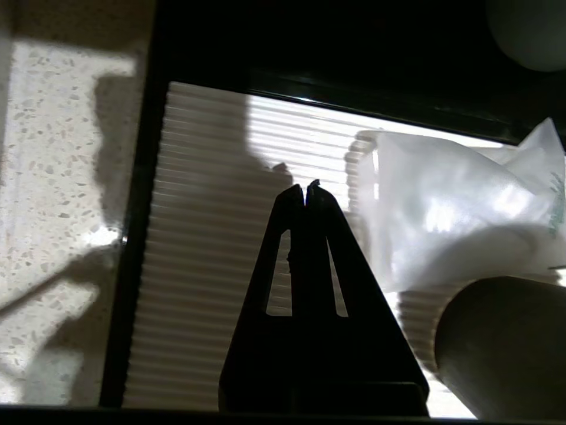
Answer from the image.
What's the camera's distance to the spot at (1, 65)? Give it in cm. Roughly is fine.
19 cm

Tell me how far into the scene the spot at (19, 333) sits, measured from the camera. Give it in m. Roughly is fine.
0.21 m

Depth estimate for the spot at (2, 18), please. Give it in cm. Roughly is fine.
19 cm

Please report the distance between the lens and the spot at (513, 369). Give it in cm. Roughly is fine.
12 cm

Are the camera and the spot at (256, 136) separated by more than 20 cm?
no

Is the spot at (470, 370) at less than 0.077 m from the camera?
no

